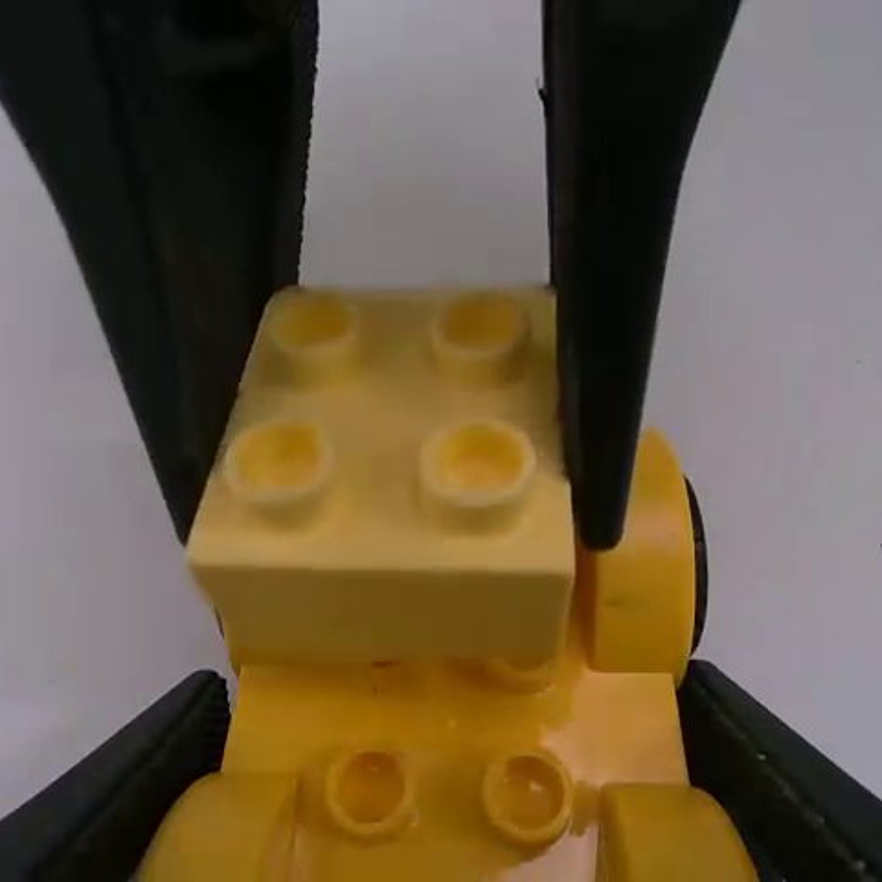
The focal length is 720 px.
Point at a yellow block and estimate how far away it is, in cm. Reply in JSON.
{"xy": [383, 515], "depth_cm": 6.7}
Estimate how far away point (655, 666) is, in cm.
8.2
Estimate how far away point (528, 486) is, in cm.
6.5
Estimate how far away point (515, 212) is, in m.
0.167
